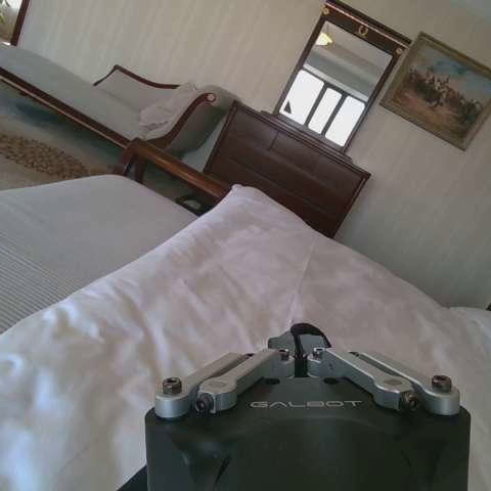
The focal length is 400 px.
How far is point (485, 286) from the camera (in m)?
3.43
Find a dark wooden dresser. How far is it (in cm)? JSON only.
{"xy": [260, 152], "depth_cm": 296.2}
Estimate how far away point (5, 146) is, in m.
2.36
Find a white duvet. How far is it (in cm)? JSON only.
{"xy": [46, 404], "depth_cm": 35.5}
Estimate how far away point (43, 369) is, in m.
0.39
